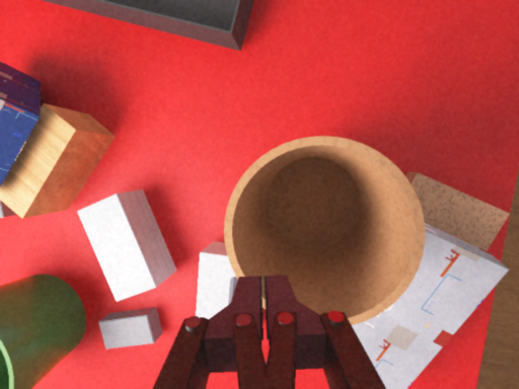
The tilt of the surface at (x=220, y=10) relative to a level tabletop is 0 deg.
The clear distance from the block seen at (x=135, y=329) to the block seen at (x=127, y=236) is 2.7 cm.
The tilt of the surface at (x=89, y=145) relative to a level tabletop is 90 deg.
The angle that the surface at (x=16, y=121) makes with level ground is 51 deg.
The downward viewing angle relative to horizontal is 79 deg.
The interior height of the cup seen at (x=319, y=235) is 11.9 cm.
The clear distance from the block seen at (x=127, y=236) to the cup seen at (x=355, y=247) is 10.5 cm.
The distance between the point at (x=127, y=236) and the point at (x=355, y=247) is 19.4 cm.
